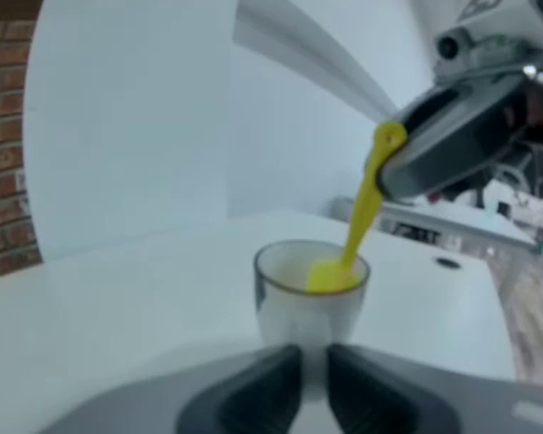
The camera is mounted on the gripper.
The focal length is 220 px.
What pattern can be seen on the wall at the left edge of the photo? It has a pattern of reddish-brown bricks with visible joints between them.
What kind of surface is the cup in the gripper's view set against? A smooth white tabletop
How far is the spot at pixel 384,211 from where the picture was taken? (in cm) 101.1
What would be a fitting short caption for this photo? Robot arm with a yellow utensil at a cup
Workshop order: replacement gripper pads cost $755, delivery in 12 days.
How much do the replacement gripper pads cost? The replacement gripper pads cost $755.
